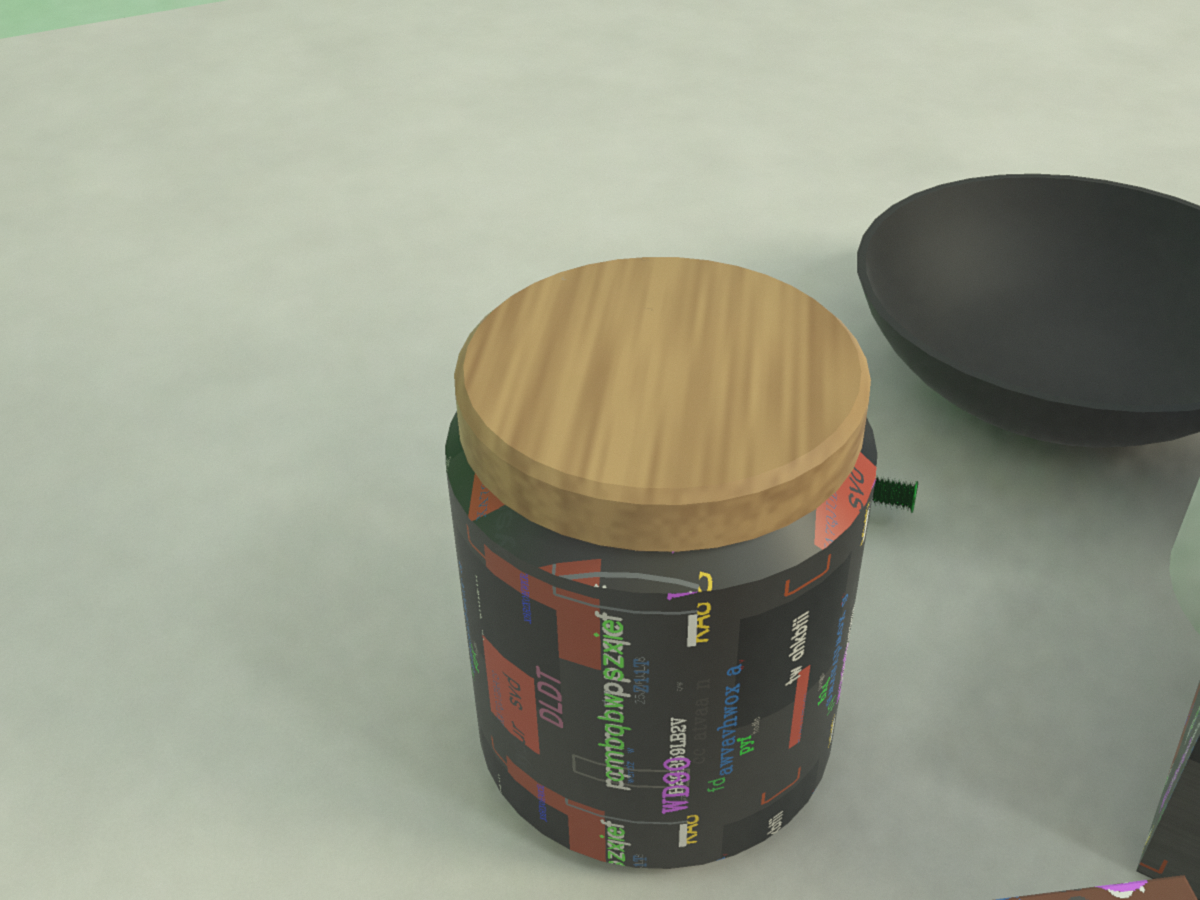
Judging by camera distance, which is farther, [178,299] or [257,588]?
[178,299]

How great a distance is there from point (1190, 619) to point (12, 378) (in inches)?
15.22

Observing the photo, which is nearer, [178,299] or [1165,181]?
[178,299]

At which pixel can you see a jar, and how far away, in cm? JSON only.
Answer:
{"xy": [659, 551], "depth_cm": 22.1}

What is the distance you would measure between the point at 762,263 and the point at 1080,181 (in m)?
0.119

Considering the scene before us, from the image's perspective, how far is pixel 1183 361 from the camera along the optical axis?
1.374 feet

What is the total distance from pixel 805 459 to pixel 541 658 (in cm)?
6.6

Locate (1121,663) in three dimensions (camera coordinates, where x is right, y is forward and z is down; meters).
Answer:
(0.138, 0.327, 0.056)

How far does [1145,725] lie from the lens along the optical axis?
1.020 ft

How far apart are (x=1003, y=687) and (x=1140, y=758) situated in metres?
0.036

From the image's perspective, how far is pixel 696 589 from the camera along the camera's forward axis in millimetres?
220

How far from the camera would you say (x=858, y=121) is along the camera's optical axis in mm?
583

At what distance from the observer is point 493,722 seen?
0.275m

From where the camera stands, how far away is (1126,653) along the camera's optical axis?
329 mm

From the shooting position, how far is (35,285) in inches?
18.99

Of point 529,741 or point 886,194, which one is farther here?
point 886,194

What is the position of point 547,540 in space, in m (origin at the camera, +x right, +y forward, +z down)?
(-0.010, 0.226, 0.016)

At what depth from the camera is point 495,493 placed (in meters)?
0.230
